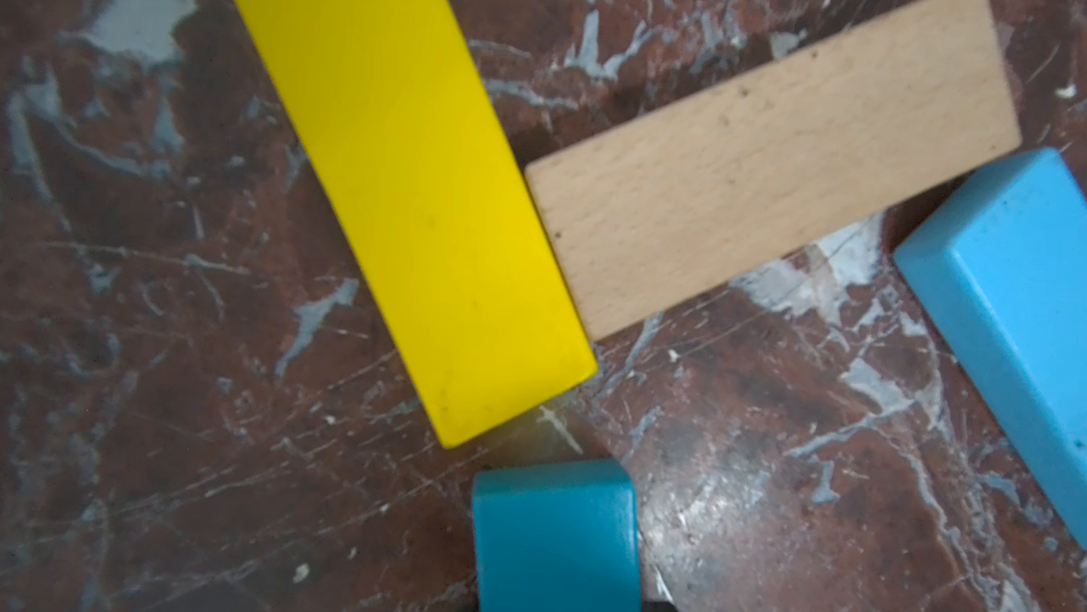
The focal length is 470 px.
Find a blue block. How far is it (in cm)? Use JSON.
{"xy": [553, 516], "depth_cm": 8.2}
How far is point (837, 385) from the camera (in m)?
0.104
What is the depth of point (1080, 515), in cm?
10.7
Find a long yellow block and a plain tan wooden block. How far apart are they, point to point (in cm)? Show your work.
Long yellow block: at (358, 39), depth ≈ 7.3 cm
Plain tan wooden block: at (707, 187), depth ≈ 8.2 cm
Offset across the image ≈ 6.0 cm
Depth offset = 8.2 − 7.3 = 0.9 cm
Straight-line distance = √(offset across the image² + depth offset²) = √(6.0² + 0.9²) = 6.1 cm
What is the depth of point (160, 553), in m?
0.090
